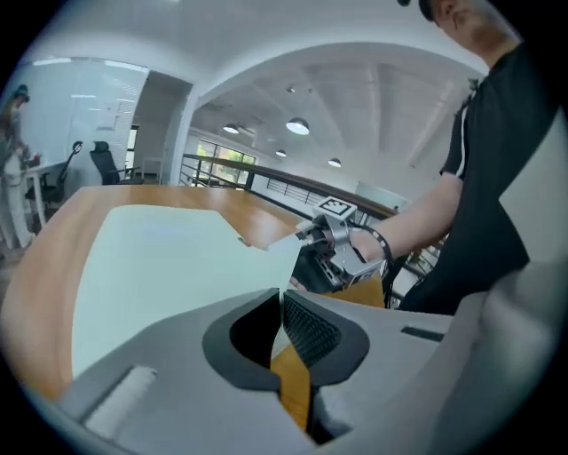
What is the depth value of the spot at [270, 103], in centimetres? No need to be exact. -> 348 cm
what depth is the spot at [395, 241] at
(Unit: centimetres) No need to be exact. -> 21 cm
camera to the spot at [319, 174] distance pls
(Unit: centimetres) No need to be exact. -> 646 cm
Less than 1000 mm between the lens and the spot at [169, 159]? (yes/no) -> no
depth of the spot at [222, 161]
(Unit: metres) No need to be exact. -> 1.44 m
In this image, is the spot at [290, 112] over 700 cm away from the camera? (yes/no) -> no
